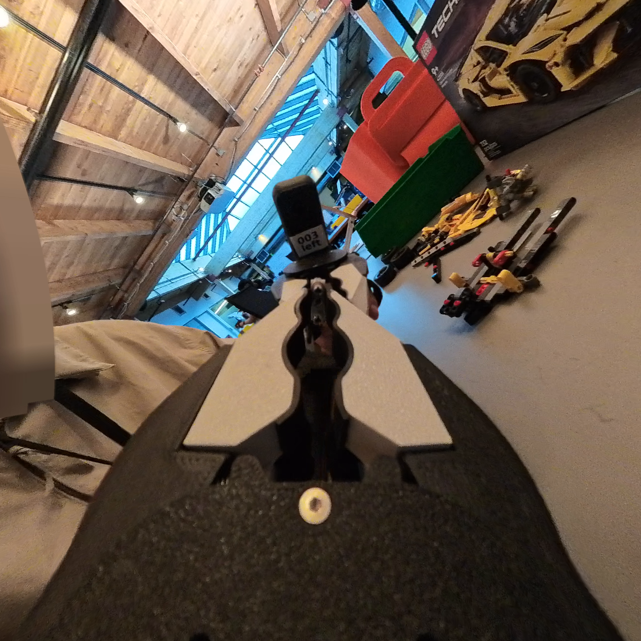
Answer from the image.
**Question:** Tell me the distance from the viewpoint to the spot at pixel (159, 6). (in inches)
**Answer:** 102.3

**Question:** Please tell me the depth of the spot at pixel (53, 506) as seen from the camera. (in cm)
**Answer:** 23.7

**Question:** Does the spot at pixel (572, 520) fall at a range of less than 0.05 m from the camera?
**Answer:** No.

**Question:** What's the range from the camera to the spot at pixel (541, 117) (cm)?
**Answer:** 40.6

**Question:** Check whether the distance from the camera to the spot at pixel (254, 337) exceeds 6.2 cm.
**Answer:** Yes.

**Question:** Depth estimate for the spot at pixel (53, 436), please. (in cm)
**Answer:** 27.6

